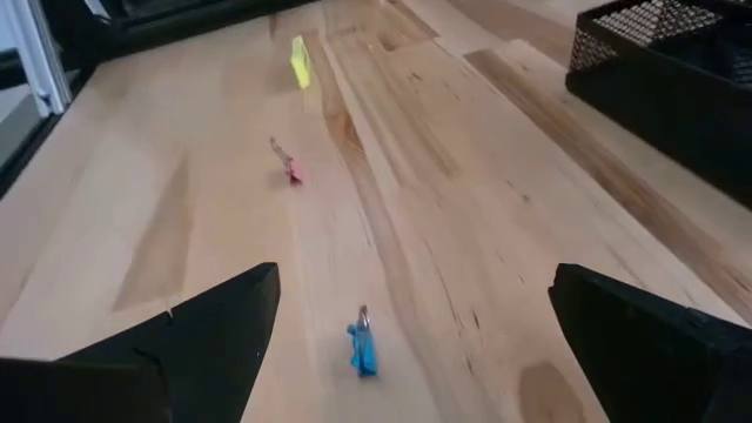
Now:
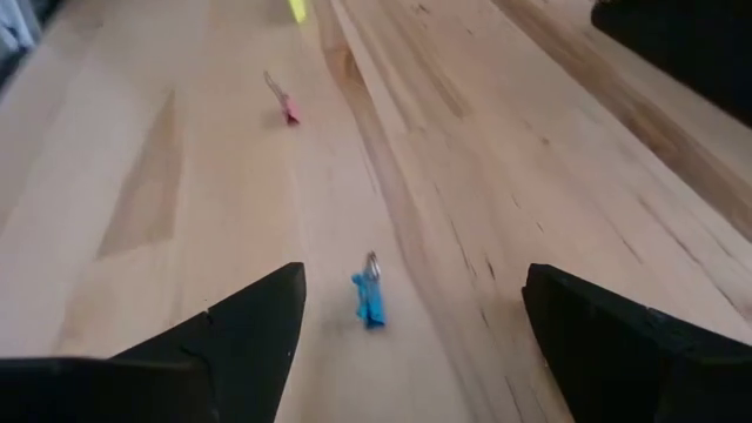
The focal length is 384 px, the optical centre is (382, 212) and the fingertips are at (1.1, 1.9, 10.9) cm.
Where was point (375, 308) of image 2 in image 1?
[367, 357]
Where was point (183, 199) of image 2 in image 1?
[193, 254]
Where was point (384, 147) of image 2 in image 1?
[379, 205]
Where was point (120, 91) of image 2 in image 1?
[139, 153]
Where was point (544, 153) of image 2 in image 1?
[525, 210]
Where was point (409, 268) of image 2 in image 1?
[400, 320]
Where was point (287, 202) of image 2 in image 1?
[289, 259]
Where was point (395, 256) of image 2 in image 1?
[388, 309]
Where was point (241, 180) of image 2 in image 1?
[247, 237]
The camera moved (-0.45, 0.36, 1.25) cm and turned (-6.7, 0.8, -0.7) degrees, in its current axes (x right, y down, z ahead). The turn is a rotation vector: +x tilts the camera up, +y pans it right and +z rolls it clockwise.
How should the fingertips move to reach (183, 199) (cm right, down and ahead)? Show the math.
In image 1: (193, 254)
Lens distortion: small
With the camera's turn undone = (193, 254) rotated by (6.7, -0.8, 0.7) degrees = (187, 207)
Parallax in y = 207 - 199 = 8 px, too small to triangulate
Estimated depth ≈ 16.2 cm
Right of the camera = (x - centre x) * depth / focal length = (183 - 382) * 16.2 / 384 = -8.4 cm
Down from the camera = (y - centre y) * depth / focal length = (199 - 212) * 16.2 / 384 = -0.5 cm
From the fingertips = (right, down, depth) - fingertips = (-8.4, -0.5, 16.2) - (1.1, 1.9, 10.9) = (-9.5, -2.4, 5.3) cm
Between the fingers? no
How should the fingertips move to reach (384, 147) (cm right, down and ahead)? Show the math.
In image 1: (379, 205)
Lens distortion: small
With the camera's turn undone = (379, 205) rotated by (6.7, -0.8, 0.7) degrees = (374, 160)
Parallax in y = 160 - 147 = 13 px
Pixels from centre = 160 - 212 = -52 px
Depth = (focal length * move down - pixels from centre * move ahead) / parallax = (384 * 0.36 - (-52) * 1.25) / 13 = (138.24 - (-65)) / 13 = 203.24 / 13 = 15.6 cm
Right of the camera = (x - centre x) * depth / focal length = (384 - 382) * 15.6 / 384 = 0.1 cm
Down from the camera = (y - centre y) * depth / focal length = (147 - 212) * 15.6 / 384 = -2.6 cm
From the fingertips = (right, down, depth) - fingertips = (0.1, -2.6, 15.6) - (1.1, 1.9, 10.9) = (-1.0, -4.5, 4.7) cm
Between the fingers? no
